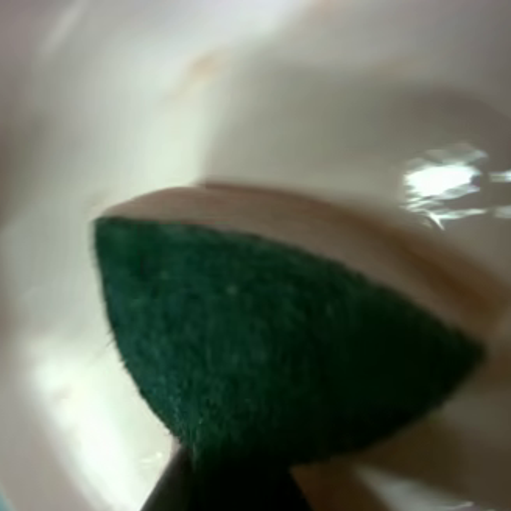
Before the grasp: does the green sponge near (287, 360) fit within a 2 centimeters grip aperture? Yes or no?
no

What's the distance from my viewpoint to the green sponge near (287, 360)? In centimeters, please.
I'd estimate 7.3 centimeters.

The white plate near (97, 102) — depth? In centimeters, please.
The depth is 10.5 centimeters.

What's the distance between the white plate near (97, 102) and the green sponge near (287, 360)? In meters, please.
Around 0.068 meters, point to point.

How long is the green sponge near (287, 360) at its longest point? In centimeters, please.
close to 5.5 centimeters

